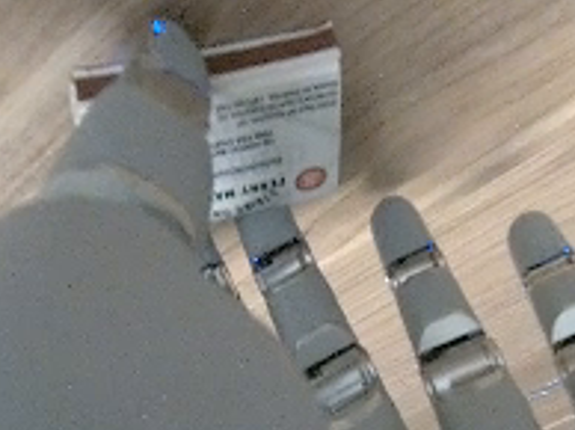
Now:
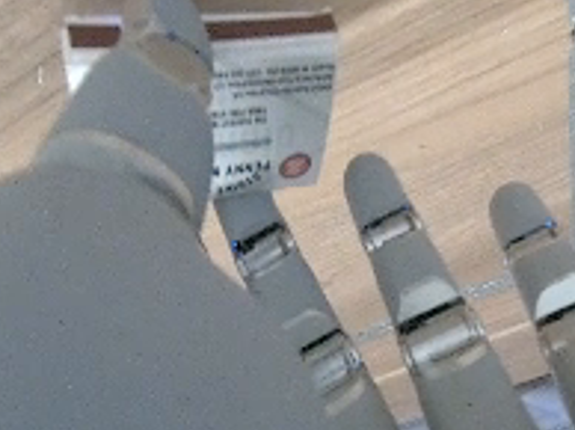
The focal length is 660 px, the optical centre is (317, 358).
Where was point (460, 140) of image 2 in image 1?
out of view
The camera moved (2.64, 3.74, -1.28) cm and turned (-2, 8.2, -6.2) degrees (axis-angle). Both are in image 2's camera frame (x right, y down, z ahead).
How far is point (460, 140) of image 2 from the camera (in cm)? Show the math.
Same point in image 1: out of view, so can't triangulate
Estimated depth ≈ 27.7 cm
